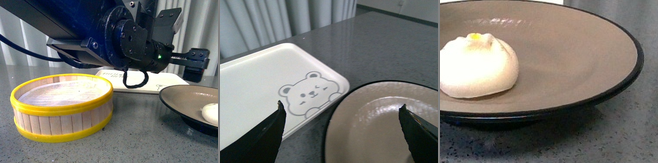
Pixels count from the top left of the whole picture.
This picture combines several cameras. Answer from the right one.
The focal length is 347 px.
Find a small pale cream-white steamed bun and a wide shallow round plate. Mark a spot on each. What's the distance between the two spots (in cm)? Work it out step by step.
Small pale cream-white steamed bun: at (476, 66), depth ≈ 21.8 cm
Wide shallow round plate: at (582, 48), depth ≈ 29.2 cm
Difference in the image plane ≈ 8.2 cm
Depth difference = 29.2 - 21.8 = 7.4 cm
Total distance = √(difference in the image plane² + depth difference²) = √(8.2² + 7.4²) = 11.0 cm
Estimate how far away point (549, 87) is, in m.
0.26
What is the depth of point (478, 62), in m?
0.22
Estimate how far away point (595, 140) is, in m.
0.24
